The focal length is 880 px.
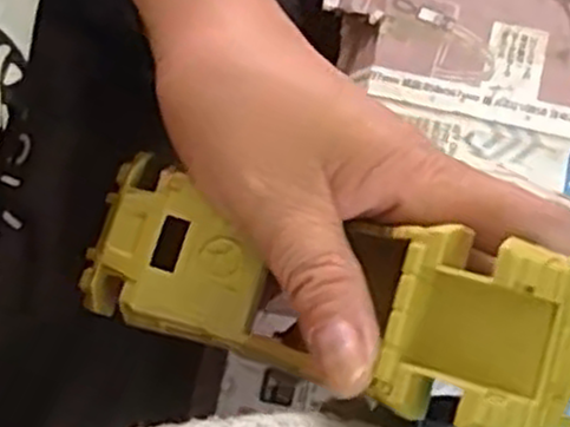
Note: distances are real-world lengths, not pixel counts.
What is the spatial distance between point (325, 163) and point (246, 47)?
0.041 metres

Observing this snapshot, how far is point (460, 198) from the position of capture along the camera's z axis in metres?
0.249

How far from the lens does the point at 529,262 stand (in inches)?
8.68

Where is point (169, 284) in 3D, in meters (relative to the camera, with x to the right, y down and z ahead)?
(-0.035, 0.022, 0.276)

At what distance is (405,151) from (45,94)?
15.8cm

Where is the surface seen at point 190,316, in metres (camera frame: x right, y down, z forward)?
(-0.028, 0.032, 0.275)

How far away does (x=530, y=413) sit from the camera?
222 mm

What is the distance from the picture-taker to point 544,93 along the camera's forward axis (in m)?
0.345

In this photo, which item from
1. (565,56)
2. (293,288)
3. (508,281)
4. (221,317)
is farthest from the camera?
(565,56)

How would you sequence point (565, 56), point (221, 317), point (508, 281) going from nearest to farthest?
point (508, 281)
point (221, 317)
point (565, 56)

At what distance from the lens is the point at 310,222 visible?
248 millimetres

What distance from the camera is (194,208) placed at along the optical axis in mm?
278

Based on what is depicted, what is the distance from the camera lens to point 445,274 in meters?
0.231

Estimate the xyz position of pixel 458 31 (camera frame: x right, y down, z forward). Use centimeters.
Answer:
(7.1, -7.5, 35.5)

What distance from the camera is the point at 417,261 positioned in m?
0.232

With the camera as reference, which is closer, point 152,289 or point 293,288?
point 293,288

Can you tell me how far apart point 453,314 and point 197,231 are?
88mm

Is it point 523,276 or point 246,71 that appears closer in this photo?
point 523,276

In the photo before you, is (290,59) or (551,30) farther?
(551,30)

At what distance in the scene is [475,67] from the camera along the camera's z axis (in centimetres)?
35.0

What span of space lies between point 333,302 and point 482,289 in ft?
0.135

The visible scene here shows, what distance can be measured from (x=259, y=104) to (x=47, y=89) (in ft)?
0.423
